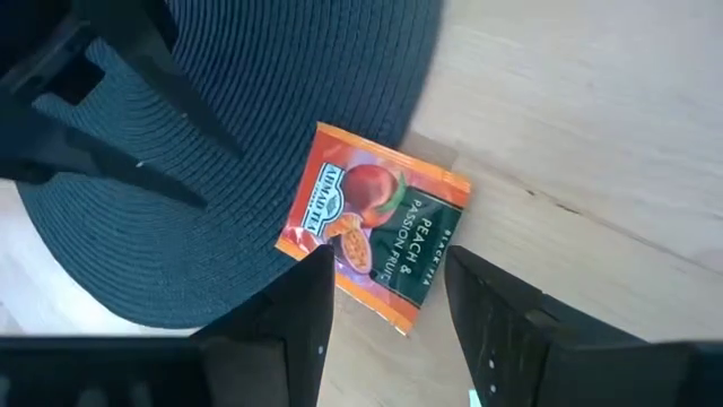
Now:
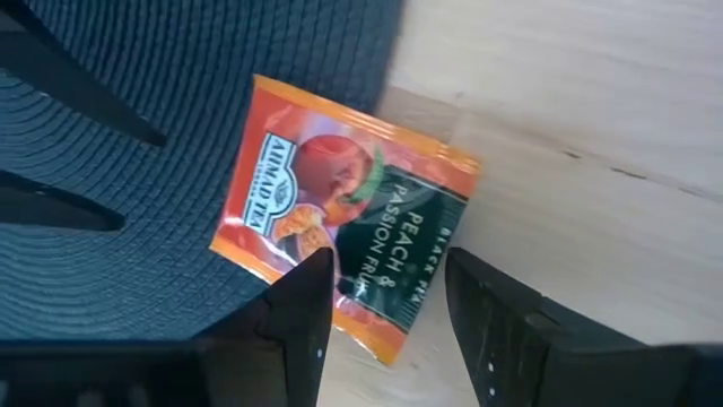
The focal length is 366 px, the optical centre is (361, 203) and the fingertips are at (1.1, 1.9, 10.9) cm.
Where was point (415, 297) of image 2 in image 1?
[425, 281]
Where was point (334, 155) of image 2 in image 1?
[371, 178]
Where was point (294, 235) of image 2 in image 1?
[339, 235]
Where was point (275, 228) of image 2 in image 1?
[326, 230]
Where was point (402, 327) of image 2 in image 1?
[416, 304]
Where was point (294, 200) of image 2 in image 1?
[341, 210]
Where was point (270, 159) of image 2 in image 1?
[325, 181]
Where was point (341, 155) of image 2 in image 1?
[376, 178]
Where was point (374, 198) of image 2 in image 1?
[398, 208]
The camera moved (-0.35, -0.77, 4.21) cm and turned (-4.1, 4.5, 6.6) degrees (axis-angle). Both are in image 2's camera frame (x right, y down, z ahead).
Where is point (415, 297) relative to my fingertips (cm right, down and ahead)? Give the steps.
In image 1: (425, 281)
Lens distortion: small
Without the rotation = (425, 281) rotated by (4.1, -4.5, -6.6) degrees = (402, 247)
Parallax in y = 247 - 297 = -50 px
Pixels from centre = 247 - 203 = 44 px
Depth = (focal length * move down - pixels from centre * move ahead) / parallax = (366 * (-0.77) - 44 * 4.21) / (-50) = (-281.82 - 185.24) / (-50) = -467.06 / (-50) = 9.3 cm
Right of the camera = (x - centre x) * depth / focal length = (415 - 361) * 9.3 / 366 = 1.4 cm
Down from the camera = (y - centre y) * depth / focal length = (297 - 203) * 9.3 / 366 = 2.4 cm
Offset = (right, down, depth) - fingertips = (1.4, 2.4, 9.3) - (1.1, 1.9, 10.9) = (0.3, 0.5, -1.6) cm
Between the fingers? yes
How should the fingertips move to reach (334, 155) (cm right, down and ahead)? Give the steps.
In image 1: (371, 178)
Lens distortion: small
Without the rotation = (371, 178) rotated by (4.1, -4.5, -6.6) degrees = (338, 152)
Parallax in x = 338 - 334 = 4 px, too small to triangulate
Estimated depth: about 10.4 cm
Right of the camera = (x - centre x) * depth / focal length = (334 - 361) * 10.4 / 366 = -0.8 cm
Down from the camera = (y - centre y) * depth / focal length = (155 - 203) * 10.4 / 366 = -1.4 cm
Offset = (right, down, depth) - fingertips = (-0.8, -1.4, 10.4) - (1.1, 1.9, 10.9) = (-1.9, -3.3, -0.5) cm
Between the fingers? no
